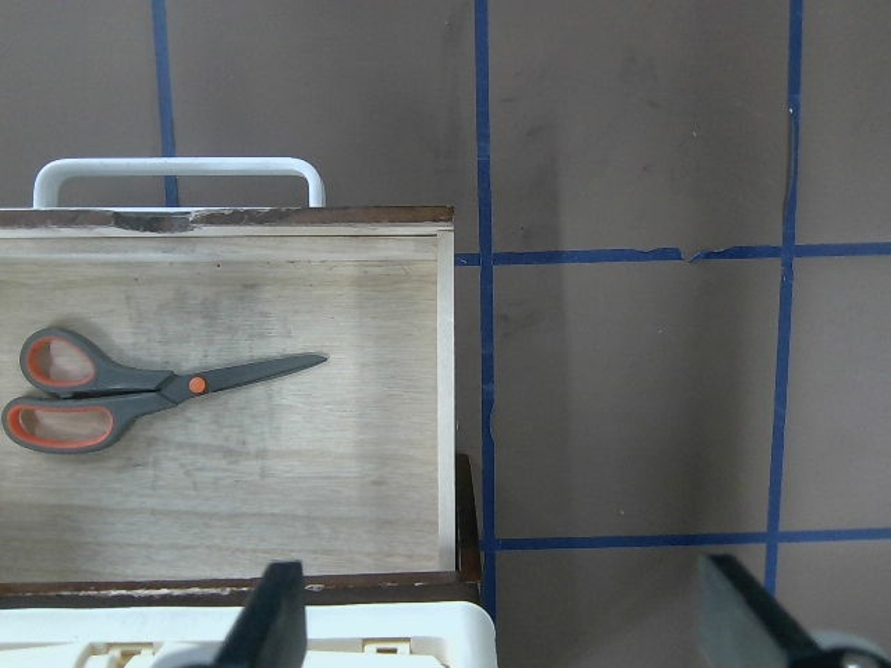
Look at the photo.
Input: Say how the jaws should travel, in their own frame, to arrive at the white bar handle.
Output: The fingertips need to go 23.7 centimetres to the left, 13.1 centimetres up and 22.2 centimetres forward.
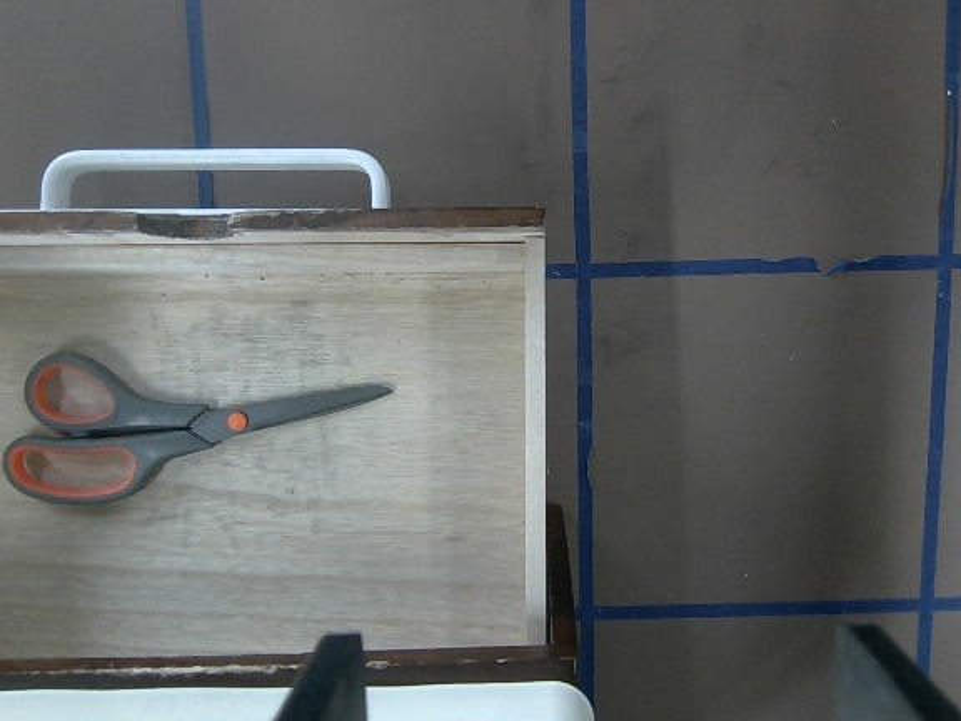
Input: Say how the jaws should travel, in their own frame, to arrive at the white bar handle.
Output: The fingertips need to go 23.6 centimetres to the left, 13.1 centimetres up and 22.1 centimetres forward.
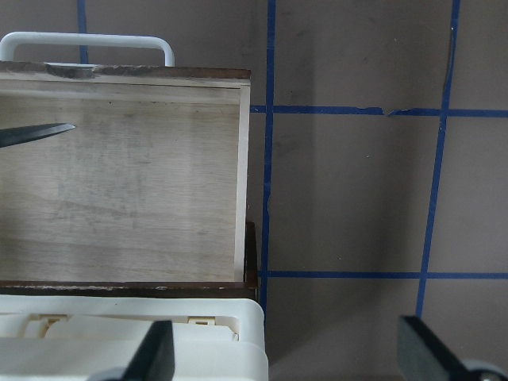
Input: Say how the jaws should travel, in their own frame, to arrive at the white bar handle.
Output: The fingertips need to go 24.2 centimetres to the left, 18.4 centimetres up and 20.5 centimetres forward.
